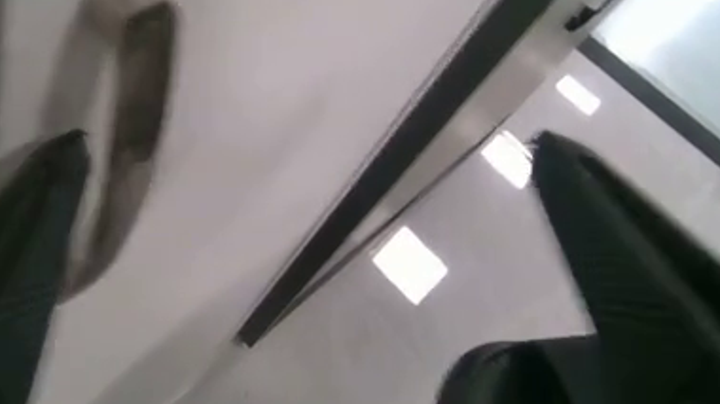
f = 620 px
Q1. How far off is the surface at 497,401 from whoever took this picture?
A1. I'd say 27.0 cm.

Q2. Can you tell how far the surface at 578,384 is from the camera?
A2. I'd estimate 26.9 cm.

Q3. For this image, determine the depth of the surface at 510,38.
A3. It's about 52.3 cm away.

Q4. Check whether the distance from the camera to the surface at 567,374 is below 10 cm.
A4. No.

Q5. Between the surface at 567,374 and the surface at 578,384, how far is it?
A5. Roughly 0.5 cm in a straight line.

Q6. How far would I have to move to get from the surface at 510,38 to the surface at 497,401 in a straight line?
A6. Close to 33.8 cm.

